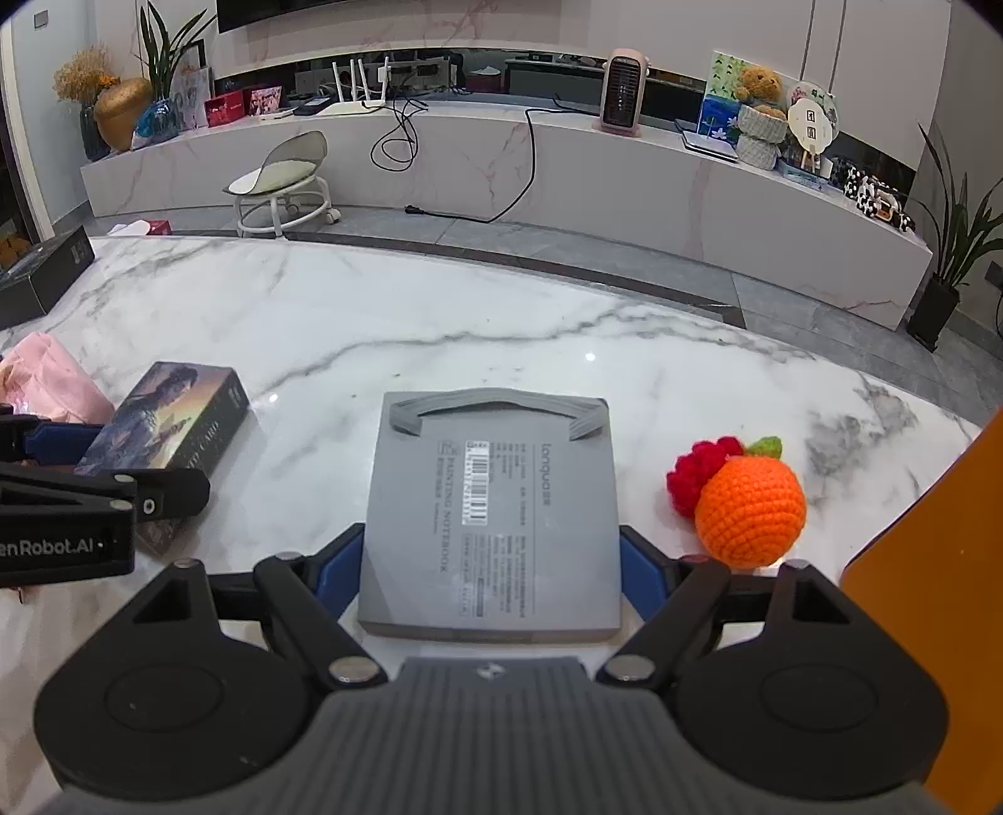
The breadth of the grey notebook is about 70 millimetres.
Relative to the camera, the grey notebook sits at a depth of 129 millimetres.
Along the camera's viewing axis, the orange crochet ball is 139 millimetres out.
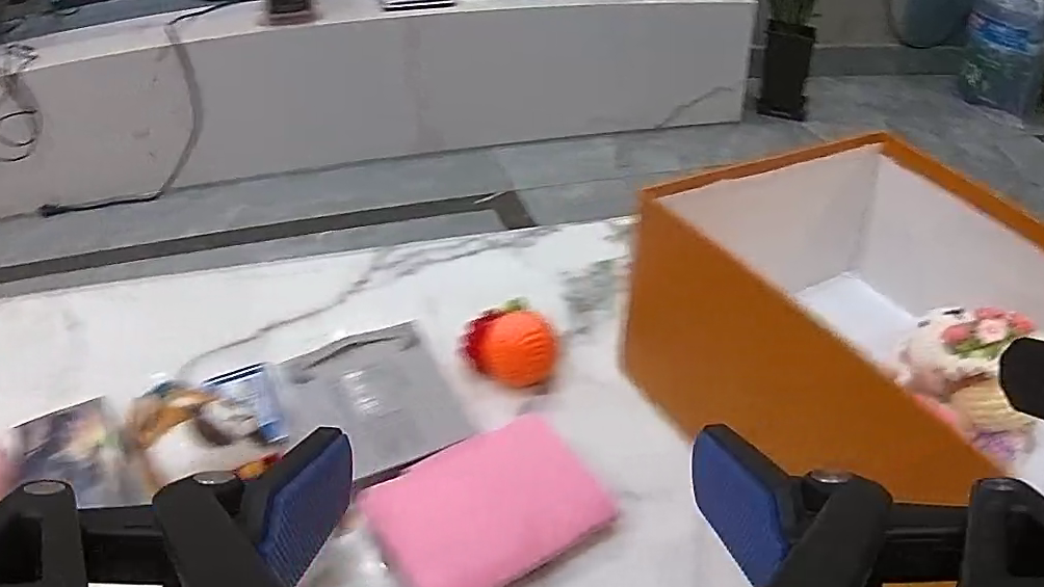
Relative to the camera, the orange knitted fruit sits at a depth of 418 millimetres.
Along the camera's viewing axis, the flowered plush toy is 358 millimetres out.
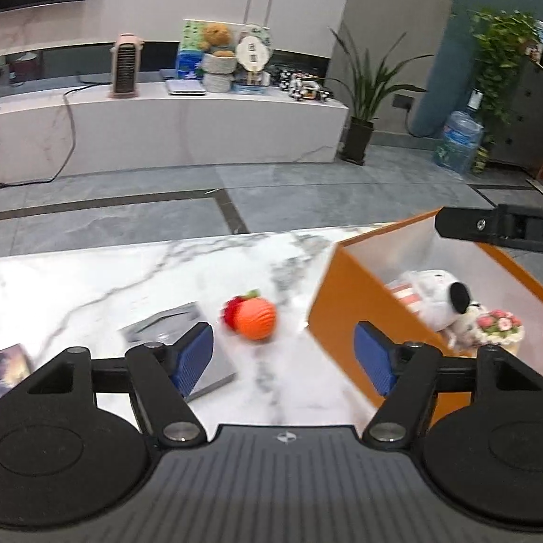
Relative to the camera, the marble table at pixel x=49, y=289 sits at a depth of 330 millimetres.
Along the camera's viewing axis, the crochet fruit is 330 millimetres out.
